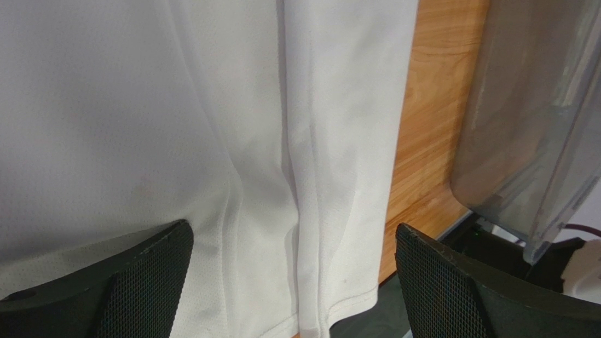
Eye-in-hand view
- Identify whether the white cloth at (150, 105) is left or right of the gripper in the image.
(A) left
(B) right
- A
- From this vantage point, how far off is the white cloth?
(A) 12.4 cm
(B) 8.4 cm
- A
